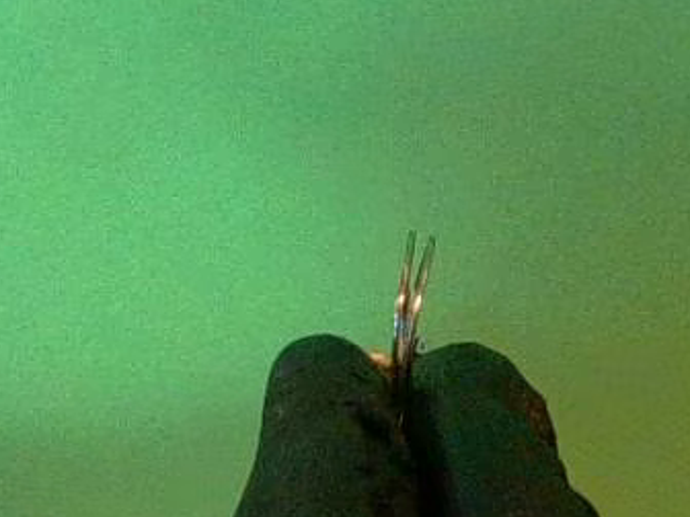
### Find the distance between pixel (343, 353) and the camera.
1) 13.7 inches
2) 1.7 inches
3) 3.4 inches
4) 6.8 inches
3) 3.4 inches

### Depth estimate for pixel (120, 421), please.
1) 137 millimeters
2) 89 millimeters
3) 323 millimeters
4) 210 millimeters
4) 210 millimeters

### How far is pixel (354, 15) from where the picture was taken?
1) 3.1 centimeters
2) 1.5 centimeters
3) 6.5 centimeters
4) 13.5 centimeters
4) 13.5 centimeters

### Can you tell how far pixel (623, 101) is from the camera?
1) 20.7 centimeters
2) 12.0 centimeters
2) 12.0 centimeters

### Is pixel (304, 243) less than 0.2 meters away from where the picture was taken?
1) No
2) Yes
2) Yes

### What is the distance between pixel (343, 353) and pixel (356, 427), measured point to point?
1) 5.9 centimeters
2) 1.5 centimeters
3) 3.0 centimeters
2) 1.5 centimeters

